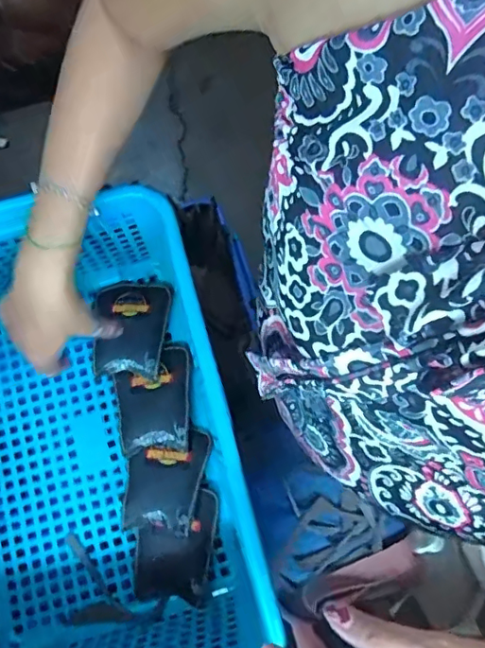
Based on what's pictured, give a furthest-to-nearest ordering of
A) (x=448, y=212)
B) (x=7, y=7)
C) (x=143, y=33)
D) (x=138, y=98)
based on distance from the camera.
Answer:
(x=7, y=7) > (x=138, y=98) > (x=143, y=33) > (x=448, y=212)

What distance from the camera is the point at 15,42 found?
1091mm

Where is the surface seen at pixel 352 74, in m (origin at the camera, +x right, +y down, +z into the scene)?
(0.041, -0.095, 0.198)

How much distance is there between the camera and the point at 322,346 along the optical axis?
270mm

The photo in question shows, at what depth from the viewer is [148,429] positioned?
0.562 m

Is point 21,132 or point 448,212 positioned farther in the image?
point 21,132

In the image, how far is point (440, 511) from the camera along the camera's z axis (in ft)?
1.119

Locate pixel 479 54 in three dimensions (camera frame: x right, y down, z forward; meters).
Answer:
(0.072, -0.082, 0.160)

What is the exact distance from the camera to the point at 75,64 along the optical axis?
0.387 metres

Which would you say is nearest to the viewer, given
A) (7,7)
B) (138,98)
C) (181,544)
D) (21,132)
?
(138,98)

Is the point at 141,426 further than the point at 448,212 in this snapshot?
Yes

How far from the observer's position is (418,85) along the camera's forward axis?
178 millimetres

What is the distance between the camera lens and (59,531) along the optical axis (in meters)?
0.576

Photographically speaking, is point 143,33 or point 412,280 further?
point 143,33

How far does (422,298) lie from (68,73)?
0.328m

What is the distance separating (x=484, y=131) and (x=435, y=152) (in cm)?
1.8

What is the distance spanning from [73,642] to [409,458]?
0.429 metres

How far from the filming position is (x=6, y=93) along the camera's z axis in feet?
3.855

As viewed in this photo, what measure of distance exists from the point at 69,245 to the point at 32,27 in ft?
3.145

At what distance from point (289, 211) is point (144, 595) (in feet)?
1.530

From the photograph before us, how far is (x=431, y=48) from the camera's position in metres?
0.168

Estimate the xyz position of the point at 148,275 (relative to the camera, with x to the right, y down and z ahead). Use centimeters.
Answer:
(-11.0, -5.7, 61.6)
